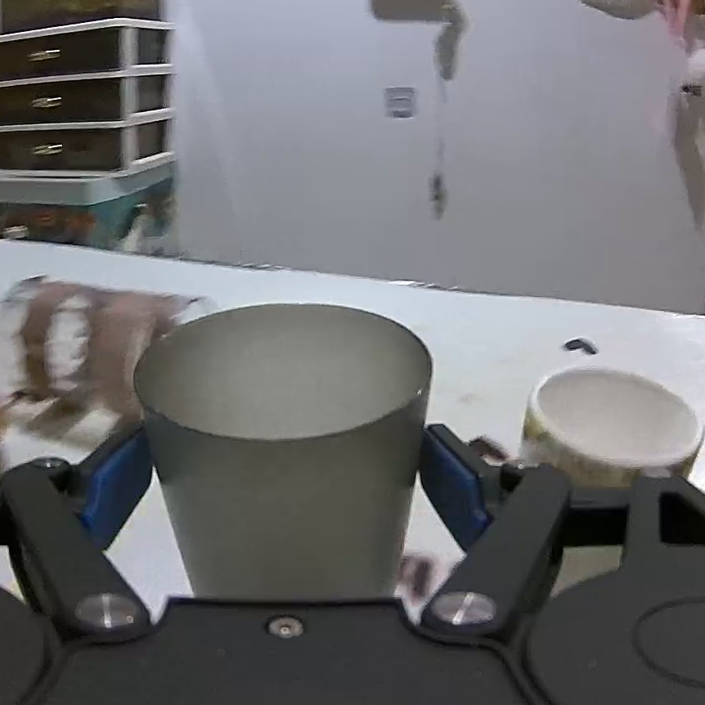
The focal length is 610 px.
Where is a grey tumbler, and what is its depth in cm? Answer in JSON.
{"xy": [302, 453], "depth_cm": 10.2}
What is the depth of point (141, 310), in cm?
32.9
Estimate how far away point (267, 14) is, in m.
1.090
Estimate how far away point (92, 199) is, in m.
0.998
